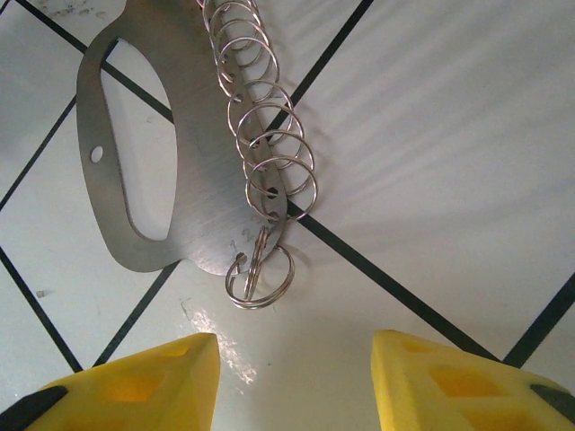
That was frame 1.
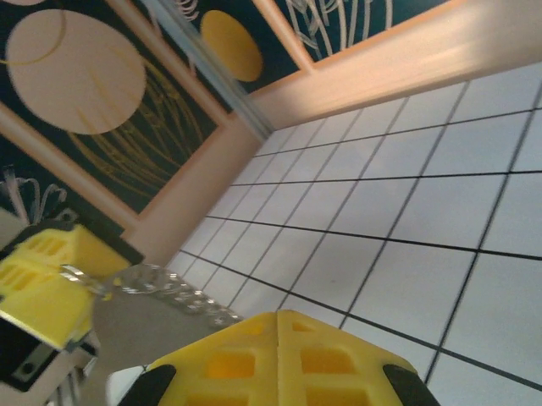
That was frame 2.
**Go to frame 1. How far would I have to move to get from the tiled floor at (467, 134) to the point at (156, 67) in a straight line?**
approximately 5.0 inches

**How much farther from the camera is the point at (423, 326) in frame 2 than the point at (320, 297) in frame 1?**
7.3 inches

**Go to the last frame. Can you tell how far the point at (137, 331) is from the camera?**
approximately 6.1 inches

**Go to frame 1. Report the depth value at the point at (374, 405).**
approximately 3.9 inches

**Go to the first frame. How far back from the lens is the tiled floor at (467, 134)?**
approximately 4.1 inches

